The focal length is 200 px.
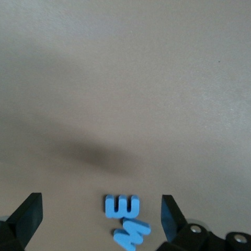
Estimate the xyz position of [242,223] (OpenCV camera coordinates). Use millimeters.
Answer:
(132, 111, 234)

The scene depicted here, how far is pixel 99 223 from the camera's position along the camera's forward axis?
0.754 feet

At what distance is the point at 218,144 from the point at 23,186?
21.5cm

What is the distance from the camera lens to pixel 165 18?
18.7 cm

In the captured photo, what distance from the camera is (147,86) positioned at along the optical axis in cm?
19.9

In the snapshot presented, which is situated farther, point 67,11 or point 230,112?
point 230,112

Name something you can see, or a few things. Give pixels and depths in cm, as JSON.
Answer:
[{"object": "blue three-pronged lowercase letter", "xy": [121, 206], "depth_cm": 21.8}]

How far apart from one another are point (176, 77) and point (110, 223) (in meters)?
0.175

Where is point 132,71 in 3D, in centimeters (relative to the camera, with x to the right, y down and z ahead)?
(0.7, -5.1, 19.6)

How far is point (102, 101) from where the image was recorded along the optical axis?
7.91 inches

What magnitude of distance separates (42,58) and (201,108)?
0.536 feet

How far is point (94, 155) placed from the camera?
0.697ft

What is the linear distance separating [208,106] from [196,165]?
0.207 ft

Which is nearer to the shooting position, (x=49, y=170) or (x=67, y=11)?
(x=67, y=11)

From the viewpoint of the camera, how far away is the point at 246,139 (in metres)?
0.213

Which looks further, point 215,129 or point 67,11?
point 215,129

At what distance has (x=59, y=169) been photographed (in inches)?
8.46

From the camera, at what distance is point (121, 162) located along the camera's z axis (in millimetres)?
215
